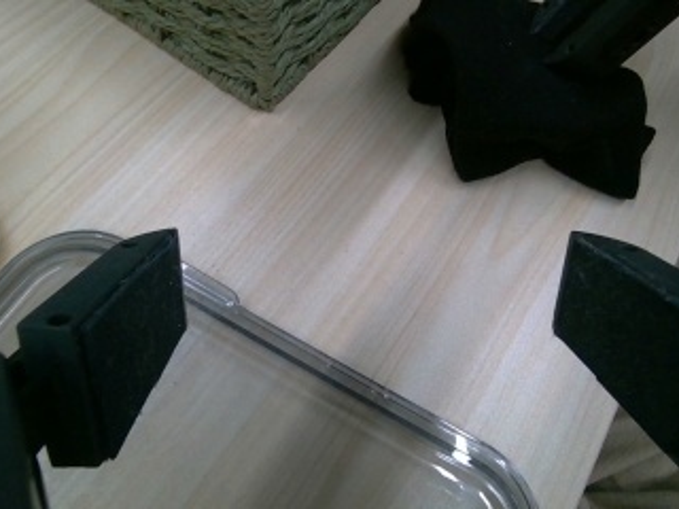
The surface at <646, 355> lies at a distance from the surface at <484, 49> of about 14 cm.
From the viewpoint of this photo, the sock near <527, 100> is 17 cm away.
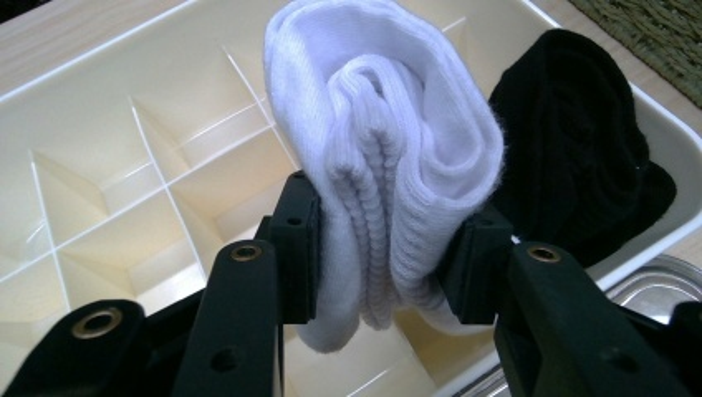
The surface at <120, 136> lies at a distance from the divider box near <106, 149> of about 1 cm.
From the viewpoint of this photo, the rolled white sock near <389, 156> is 9 cm away.
